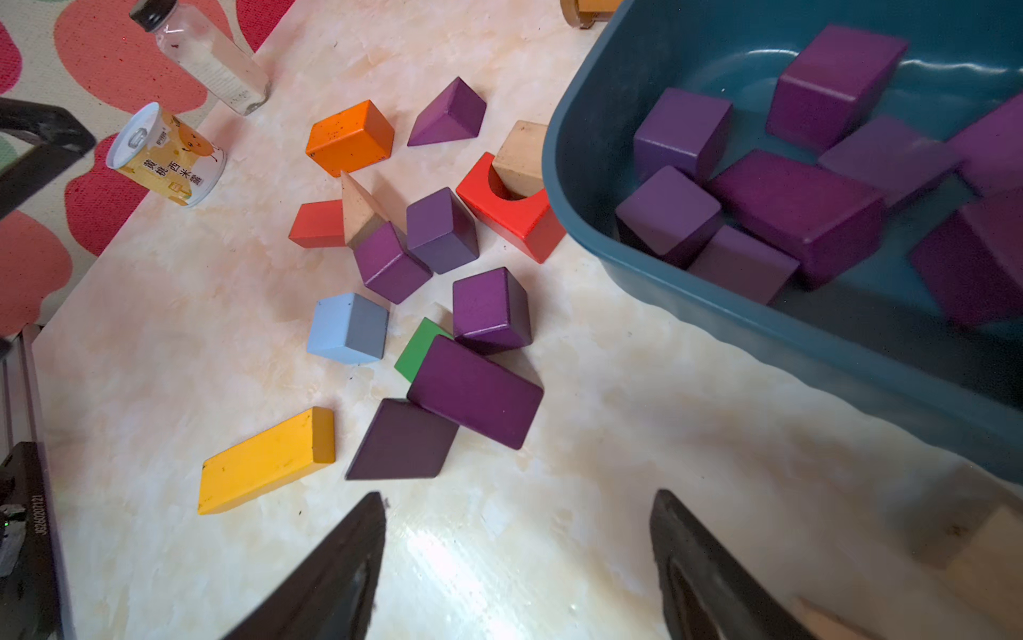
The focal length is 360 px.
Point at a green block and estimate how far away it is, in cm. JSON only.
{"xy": [416, 345], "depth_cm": 19.2}
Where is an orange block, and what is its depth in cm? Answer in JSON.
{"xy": [352, 137], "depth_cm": 26.4}
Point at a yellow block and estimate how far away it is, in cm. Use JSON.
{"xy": [265, 460], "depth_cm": 20.4}
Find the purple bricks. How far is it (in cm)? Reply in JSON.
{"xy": [475, 390], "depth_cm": 15.9}
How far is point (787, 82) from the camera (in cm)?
14.7
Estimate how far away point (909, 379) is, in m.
0.075
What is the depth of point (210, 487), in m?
0.213
